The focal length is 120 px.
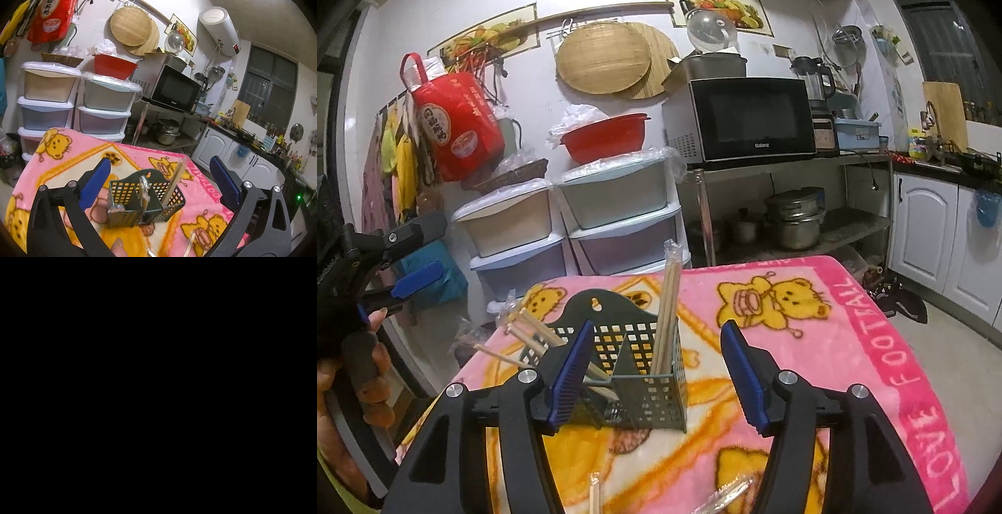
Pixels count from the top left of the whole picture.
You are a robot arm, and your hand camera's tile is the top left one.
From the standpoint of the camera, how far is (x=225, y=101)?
77.32 inches

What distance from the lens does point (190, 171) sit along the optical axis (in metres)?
0.610

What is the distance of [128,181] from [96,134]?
0.521 metres

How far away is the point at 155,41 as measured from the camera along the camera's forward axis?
3.035 feet

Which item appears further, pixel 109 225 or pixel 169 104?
pixel 169 104

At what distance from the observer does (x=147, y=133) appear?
1.194m

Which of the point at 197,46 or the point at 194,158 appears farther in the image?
the point at 194,158

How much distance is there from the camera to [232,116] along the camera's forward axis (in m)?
1.677

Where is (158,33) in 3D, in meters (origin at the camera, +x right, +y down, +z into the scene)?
(0.002, -0.860, 0.896)

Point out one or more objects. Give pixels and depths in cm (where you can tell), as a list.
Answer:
- wrapped spoon [144,191]: 16.4 cm
- dark green perforated utensil caddy [138,199]
- pink bear-print blanket [65,157]: 34.5 cm

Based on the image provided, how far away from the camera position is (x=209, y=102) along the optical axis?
189.1cm

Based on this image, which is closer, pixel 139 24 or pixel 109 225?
pixel 109 225

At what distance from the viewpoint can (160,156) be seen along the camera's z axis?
25.66 inches

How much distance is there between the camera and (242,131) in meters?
1.414

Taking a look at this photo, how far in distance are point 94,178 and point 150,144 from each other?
98.7cm

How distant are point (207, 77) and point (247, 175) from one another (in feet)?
4.400

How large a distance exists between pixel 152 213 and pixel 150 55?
979 millimetres

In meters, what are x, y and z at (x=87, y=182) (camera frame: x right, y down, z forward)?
(-0.050, 0.040, 0.069)
